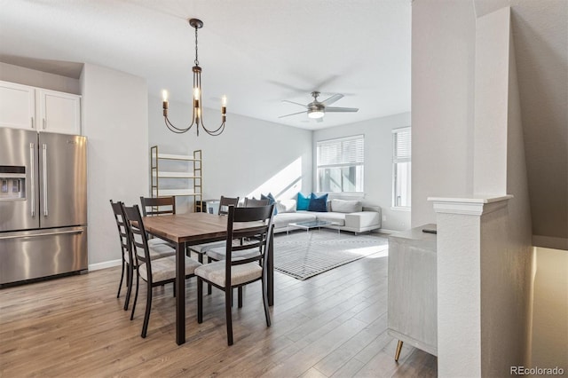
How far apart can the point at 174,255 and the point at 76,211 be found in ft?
5.74

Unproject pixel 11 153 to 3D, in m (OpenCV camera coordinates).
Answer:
(-3.00, -0.39, 2.97)

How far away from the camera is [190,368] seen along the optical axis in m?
1.67

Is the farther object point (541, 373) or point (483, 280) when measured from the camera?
point (541, 373)

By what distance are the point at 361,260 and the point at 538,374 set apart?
2.08 metres

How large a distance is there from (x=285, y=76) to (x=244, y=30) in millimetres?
1213

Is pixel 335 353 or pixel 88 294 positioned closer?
pixel 335 353

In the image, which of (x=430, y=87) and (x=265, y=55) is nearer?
(x=430, y=87)

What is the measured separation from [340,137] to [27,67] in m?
5.99

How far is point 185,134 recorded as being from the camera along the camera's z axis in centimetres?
522

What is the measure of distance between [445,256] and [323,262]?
9.13ft

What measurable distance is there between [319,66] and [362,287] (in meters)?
2.78

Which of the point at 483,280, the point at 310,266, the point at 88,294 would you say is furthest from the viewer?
the point at 310,266

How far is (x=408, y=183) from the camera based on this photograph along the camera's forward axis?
588 cm

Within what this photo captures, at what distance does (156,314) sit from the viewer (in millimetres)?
2348

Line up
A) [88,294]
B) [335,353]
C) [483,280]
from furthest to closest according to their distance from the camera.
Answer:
[88,294] > [335,353] > [483,280]

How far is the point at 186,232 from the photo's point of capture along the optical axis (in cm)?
204

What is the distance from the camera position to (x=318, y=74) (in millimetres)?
3752

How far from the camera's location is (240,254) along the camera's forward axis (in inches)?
98.7

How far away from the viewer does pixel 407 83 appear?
4129mm

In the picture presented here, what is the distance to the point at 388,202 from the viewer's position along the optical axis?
6.14 m

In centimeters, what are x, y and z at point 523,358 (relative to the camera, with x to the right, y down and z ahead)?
(176, 124, 197)

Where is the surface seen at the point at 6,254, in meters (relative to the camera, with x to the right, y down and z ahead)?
(-3.05, 0.72, 2.96)
